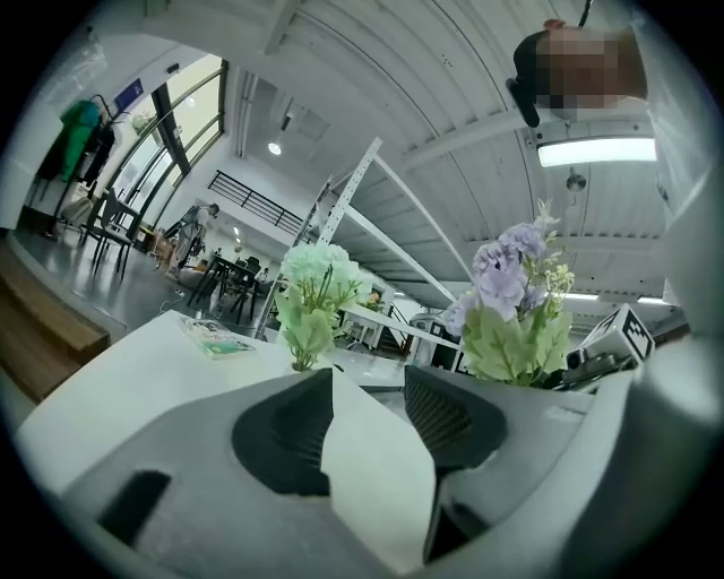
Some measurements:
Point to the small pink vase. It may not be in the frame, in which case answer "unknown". unknown
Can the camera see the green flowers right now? yes
